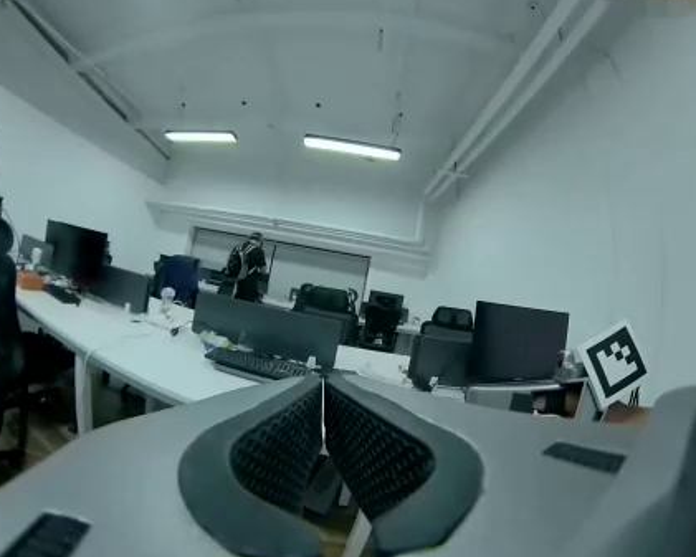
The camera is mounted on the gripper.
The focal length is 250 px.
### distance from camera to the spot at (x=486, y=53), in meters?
around 1.637 m

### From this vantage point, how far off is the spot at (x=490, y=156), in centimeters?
around 256.6 cm

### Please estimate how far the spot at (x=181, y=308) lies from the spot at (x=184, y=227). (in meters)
around 3.389 m

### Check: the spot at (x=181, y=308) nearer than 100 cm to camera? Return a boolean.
false

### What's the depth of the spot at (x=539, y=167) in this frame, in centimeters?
around 172.9 cm

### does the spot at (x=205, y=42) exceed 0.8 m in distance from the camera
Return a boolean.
true

